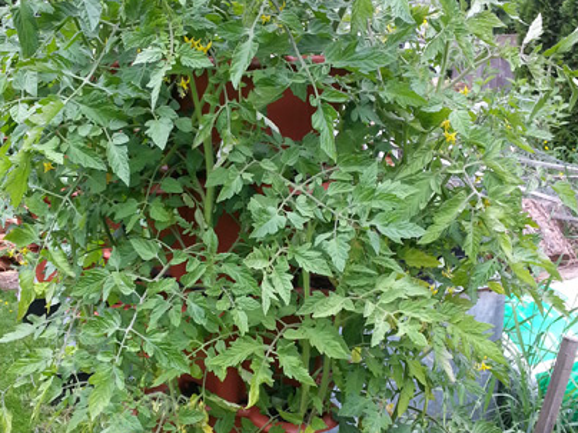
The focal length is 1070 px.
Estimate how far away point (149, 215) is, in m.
1.570
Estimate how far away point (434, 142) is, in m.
1.624
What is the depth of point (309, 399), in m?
1.677
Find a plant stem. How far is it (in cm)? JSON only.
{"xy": [206, 153], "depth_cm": 158.0}
